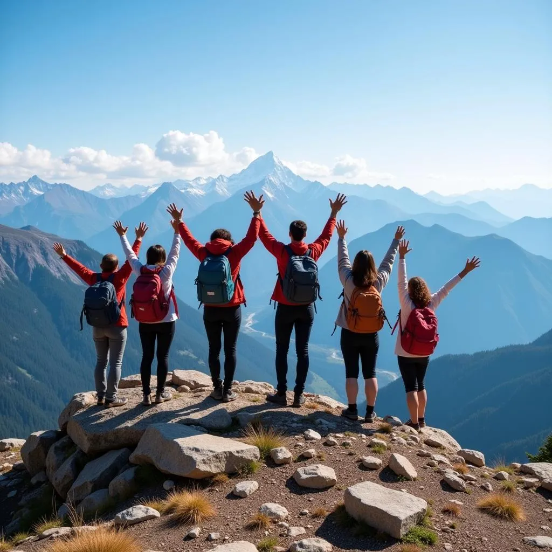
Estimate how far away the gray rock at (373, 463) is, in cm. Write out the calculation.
Endpoints: (361, 461), (382, 464)
Physical size ~ 40.3 cm
Size in the image = sqrt((382 - 361)**2 + (464 - 461)**2) = 21 px
Focal length ~ 440 px
Depth = focal length * physical size / size in the image = 440 * 40.3 / 21 = 844.4 cm
